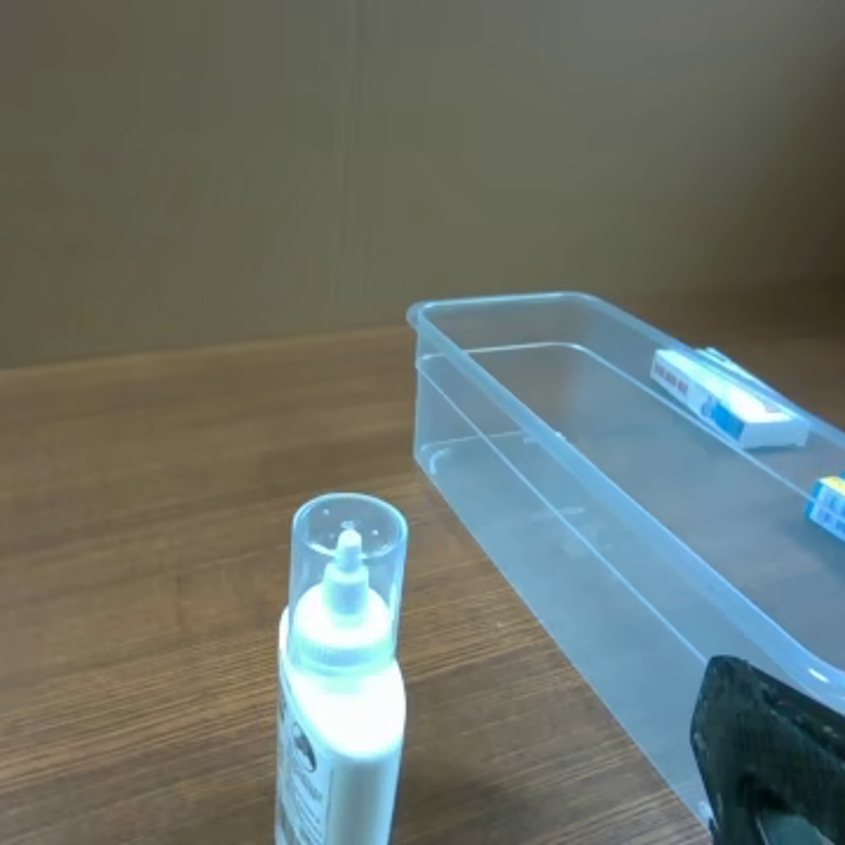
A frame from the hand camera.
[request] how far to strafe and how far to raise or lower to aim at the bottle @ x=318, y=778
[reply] left 3 mm, then down 93 mm
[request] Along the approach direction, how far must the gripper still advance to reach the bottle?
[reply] about 63 mm
